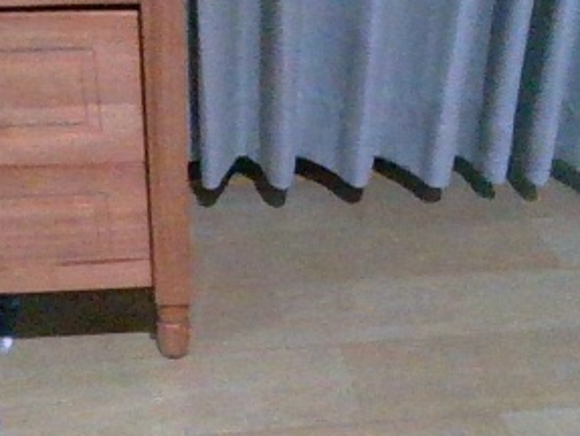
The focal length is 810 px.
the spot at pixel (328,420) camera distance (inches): 34.4
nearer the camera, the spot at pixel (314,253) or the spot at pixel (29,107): spot at pixel (29,107)
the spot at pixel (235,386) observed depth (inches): 36.0
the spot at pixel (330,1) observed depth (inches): 40.2
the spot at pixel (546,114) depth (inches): 44.9
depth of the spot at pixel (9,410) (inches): 34.1
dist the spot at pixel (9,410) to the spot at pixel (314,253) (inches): 18.8
